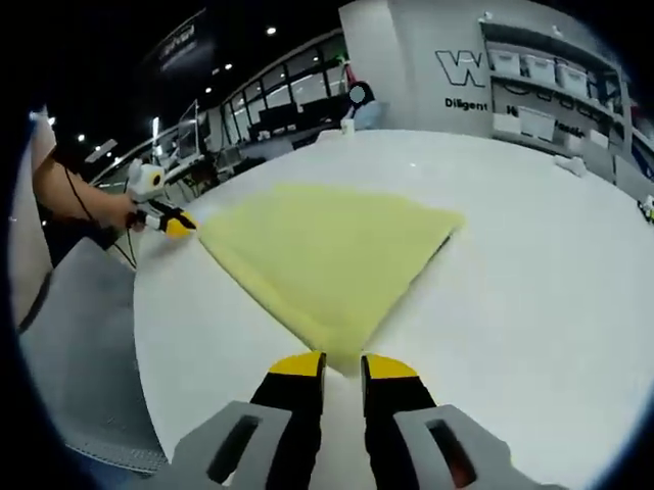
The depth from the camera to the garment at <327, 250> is 0.225 meters.
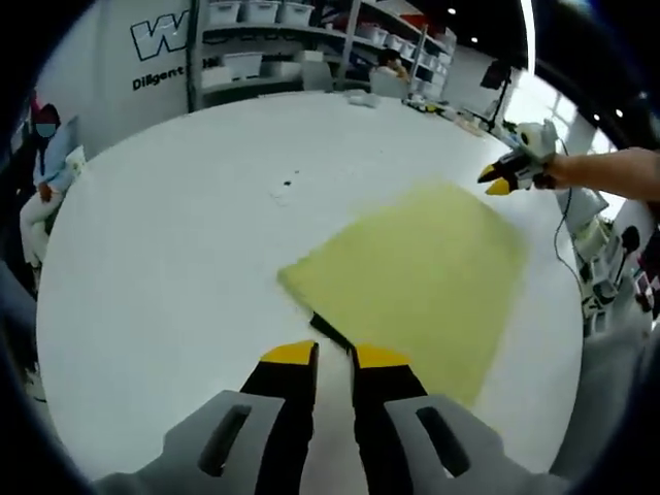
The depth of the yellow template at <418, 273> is 0.218 meters.
